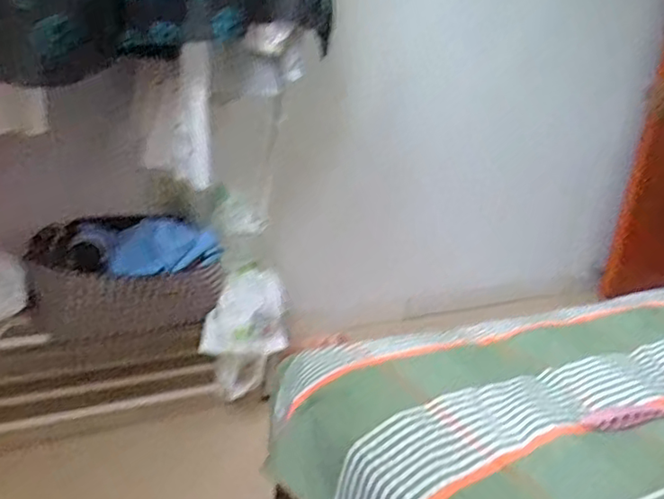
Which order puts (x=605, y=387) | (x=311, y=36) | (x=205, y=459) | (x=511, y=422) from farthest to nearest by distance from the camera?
(x=205, y=459) > (x=311, y=36) > (x=605, y=387) > (x=511, y=422)

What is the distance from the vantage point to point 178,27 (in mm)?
1147

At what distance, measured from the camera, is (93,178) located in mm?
1522

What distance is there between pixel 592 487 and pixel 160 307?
3.295 feet

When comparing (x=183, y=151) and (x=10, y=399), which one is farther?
(x=10, y=399)

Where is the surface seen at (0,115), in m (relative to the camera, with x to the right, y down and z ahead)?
(-0.585, -0.236, 1.114)

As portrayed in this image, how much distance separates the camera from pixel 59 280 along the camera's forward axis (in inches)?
53.68

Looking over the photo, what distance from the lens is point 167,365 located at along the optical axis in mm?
1567

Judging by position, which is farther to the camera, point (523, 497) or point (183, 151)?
point (183, 151)

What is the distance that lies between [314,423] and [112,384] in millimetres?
849

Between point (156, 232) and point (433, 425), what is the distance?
0.951 meters

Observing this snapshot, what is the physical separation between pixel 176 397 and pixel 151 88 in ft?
2.516

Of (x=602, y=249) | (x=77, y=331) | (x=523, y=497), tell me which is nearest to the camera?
(x=523, y=497)

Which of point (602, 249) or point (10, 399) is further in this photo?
point (602, 249)

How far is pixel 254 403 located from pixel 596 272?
150.4 cm

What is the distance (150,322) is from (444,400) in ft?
2.771

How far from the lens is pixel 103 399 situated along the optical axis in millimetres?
1536

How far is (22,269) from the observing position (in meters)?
1.342

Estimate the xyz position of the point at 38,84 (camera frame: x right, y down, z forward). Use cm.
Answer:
(-50.1, -28.2, 107.8)

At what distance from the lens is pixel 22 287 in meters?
1.352

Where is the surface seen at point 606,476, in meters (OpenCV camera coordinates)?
(0.327, 0.271, 0.752)

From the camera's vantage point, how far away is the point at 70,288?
4.510 feet

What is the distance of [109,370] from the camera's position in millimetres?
1522
